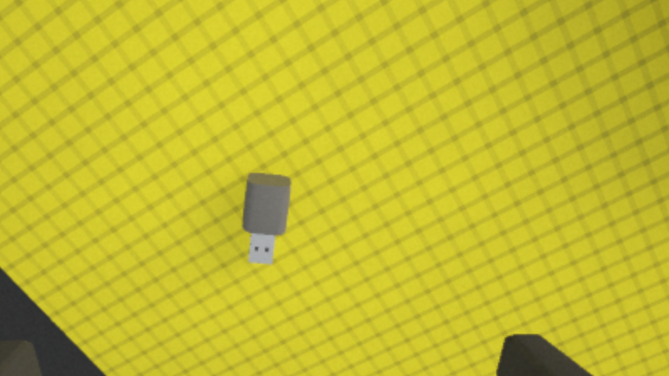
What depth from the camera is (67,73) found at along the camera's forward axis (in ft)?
0.43

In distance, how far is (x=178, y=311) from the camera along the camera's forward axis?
0.17m

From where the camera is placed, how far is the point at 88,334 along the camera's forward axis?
169mm

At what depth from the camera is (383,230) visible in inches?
6.58

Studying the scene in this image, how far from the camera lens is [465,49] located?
0.14 metres

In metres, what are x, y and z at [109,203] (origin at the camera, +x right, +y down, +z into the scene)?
(-0.078, 0.006, 0.149)

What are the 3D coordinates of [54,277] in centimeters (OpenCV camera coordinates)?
(-10.4, 3.3, 15.8)

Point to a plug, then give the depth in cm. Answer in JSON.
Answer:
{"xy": [265, 214], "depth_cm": 14.7}

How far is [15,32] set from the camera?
0.403ft

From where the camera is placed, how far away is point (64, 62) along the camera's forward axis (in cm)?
12.9

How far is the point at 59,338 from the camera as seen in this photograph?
90.7cm
